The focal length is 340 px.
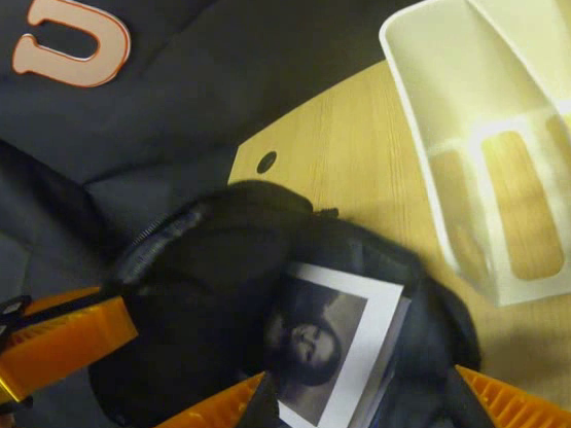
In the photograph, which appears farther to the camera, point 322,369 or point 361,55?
point 361,55

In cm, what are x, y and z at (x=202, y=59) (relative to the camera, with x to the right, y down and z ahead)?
(-17.5, -34.0, 56.4)

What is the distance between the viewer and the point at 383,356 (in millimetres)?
224

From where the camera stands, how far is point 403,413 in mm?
199

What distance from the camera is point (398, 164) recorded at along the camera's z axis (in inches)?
15.52

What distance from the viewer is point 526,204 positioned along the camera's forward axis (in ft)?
0.79

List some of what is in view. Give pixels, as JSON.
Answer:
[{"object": "bag", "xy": [201, 279]}]

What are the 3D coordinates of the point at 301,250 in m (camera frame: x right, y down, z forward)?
(0.017, 0.043, 0.342)

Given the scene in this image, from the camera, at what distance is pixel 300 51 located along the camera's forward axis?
54.4 centimetres

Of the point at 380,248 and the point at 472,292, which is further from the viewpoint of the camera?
the point at 380,248

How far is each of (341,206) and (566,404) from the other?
14.47 inches

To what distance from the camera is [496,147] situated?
0.29 metres

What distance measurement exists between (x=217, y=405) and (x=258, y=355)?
0.764 ft

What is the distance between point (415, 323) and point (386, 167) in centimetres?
24.8

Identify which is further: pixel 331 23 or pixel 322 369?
pixel 331 23

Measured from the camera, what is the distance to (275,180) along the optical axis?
61.0 cm

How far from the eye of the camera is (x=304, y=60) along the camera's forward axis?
22.29 inches

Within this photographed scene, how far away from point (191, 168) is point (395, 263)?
805 mm
